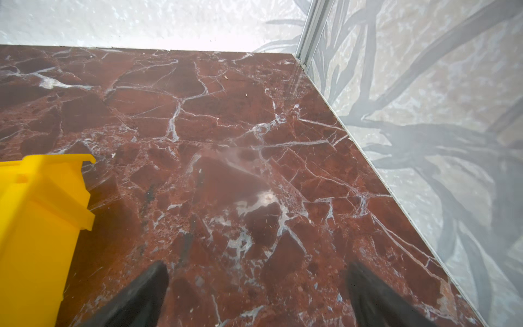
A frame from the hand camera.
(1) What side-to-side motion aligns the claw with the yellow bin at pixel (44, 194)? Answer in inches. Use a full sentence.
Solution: The TCP must translate sideways to align with the yellow bin at pixel (44, 194), by 5.5 in to the left.
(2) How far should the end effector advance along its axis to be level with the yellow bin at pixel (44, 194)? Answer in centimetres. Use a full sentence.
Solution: Projected onto the approach axis, the distance from the fingertips to the yellow bin at pixel (44, 194) comes to 4.1 cm.
